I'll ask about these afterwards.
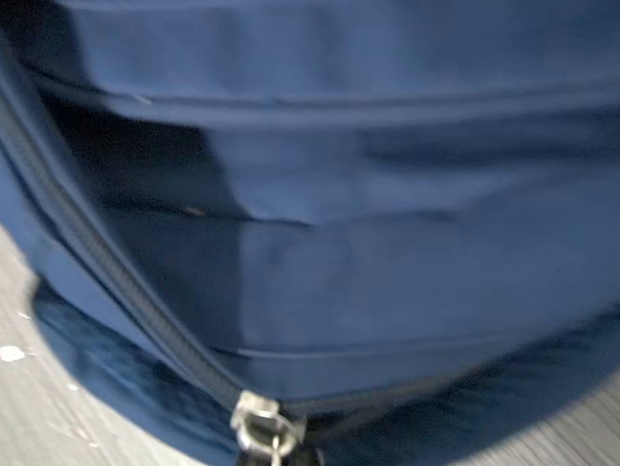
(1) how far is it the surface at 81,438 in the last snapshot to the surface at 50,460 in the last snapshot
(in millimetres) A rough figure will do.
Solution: 20 mm
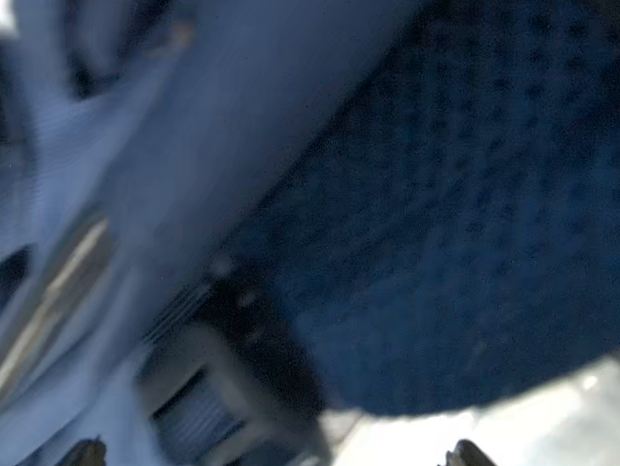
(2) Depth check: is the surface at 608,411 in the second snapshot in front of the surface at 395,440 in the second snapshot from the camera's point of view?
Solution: Yes
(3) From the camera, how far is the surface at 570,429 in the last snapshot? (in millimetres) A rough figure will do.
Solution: 117 mm
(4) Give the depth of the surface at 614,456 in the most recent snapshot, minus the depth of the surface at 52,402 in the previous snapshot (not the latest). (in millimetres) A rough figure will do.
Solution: -100 mm
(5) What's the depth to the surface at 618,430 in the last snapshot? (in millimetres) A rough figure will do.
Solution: 112 mm
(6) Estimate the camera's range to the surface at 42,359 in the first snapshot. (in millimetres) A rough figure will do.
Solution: 216 mm
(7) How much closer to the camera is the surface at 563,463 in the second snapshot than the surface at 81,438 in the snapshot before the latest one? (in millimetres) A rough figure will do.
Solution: 88 mm
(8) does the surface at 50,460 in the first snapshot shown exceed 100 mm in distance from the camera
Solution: Yes
